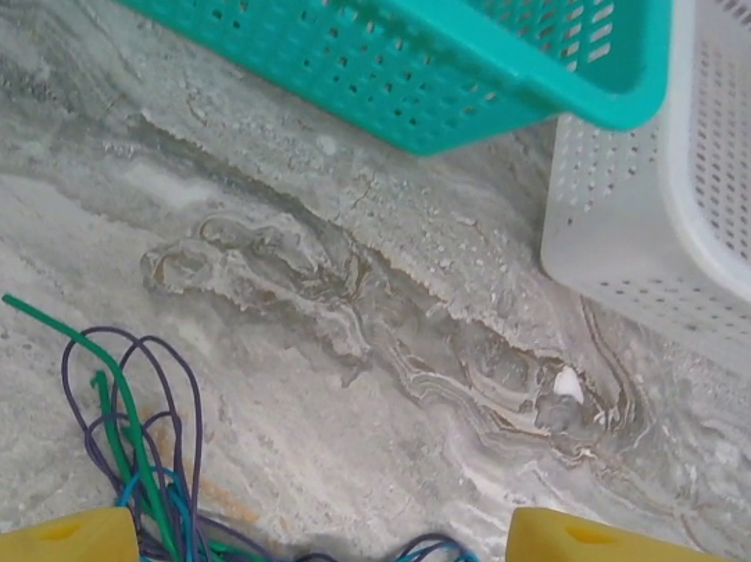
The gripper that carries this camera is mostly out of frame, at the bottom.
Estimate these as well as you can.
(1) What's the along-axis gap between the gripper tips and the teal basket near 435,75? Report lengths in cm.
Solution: 15.7
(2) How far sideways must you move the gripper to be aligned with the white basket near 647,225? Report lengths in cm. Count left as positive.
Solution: -12.9
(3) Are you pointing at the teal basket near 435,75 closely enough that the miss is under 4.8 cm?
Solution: no
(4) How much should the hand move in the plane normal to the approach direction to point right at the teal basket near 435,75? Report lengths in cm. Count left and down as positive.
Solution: (-4.2, -7.2)
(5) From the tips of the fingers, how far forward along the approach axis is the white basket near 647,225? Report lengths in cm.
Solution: 14.4
